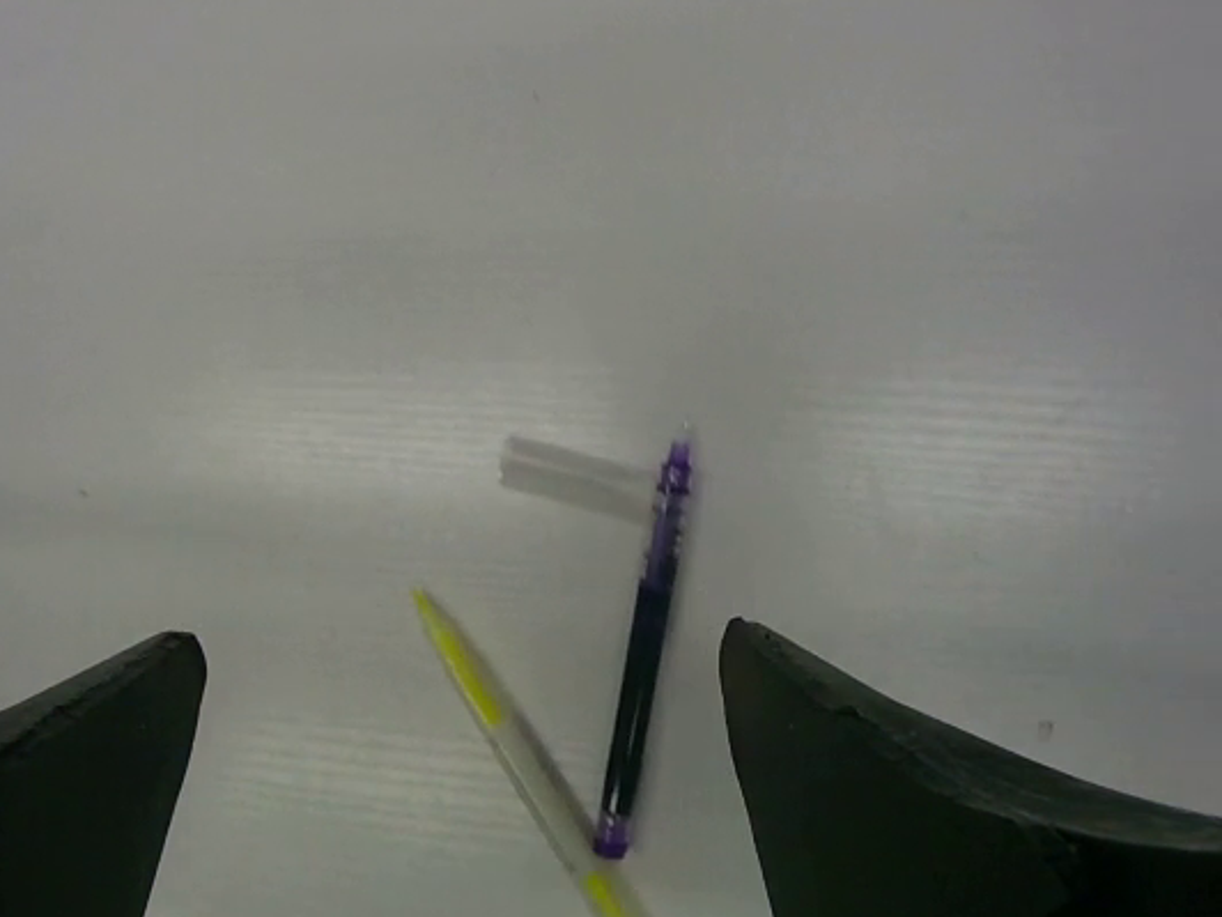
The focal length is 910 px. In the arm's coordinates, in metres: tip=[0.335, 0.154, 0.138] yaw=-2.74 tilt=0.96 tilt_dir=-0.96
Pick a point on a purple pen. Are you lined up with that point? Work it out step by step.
Purple pen: pixel (662, 557)
Spot straight below the gripper: (588, 615)
Offset right in the image ≈ 0.021 m
Offset up in the image ≈ 0.016 m
Image right, in the arm's axes = (cos(yaw), sin(yaw)) = (cos(-2.74), sin(-2.74)) = (-0.920, -0.391)
Image up, in the arm's axes = (-sin(yaw), cos(yaw)) = (0.391, -0.920)
Move = offset right · image right + offset up · image up = 0.021 · (-0.920, -0.391) + 0.016 · (0.391, -0.920) = (-0.013, -0.023) m
Target = tip + move = (0.335, 0.154) + (-0.013, -0.023) = (0.322, 0.131) m
Distance to move = √((-0.013)² + (-0.023)²) = 0.026 m
Lined up (within 0.02 m)? 0.026 ≥ 0.02, so no
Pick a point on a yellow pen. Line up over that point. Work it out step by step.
Yellow pen: pixel (524, 761)
Spot straight below the gripper: (588, 615)
Offset right in the image ≈ -0.020 m
Offset up in the image ≈ -0.042 m
Image right, in the arm's axes = (cos(yaw), sin(yaw)) = (cos(-2.74), sin(-2.74)) = (-0.920, -0.391)
Image up, in the arm's axes = (-sin(yaw), cos(yaw)) = (0.391, -0.920)
Move = offset right · image right + offset up · image up = -0.020 · (-0.920, -0.391) + (-0.042) · (0.391, -0.920) = (0.002, 0.046) m
Target = tip + move = (0.335, 0.154) + (0.002, 0.046) = (0.337, 0.200) m
Distance to move = √(0.002² + 0.046²) = 0.046 m
Already lined up (within 0.02 m)? 0.046 ≥ 0.02, so no
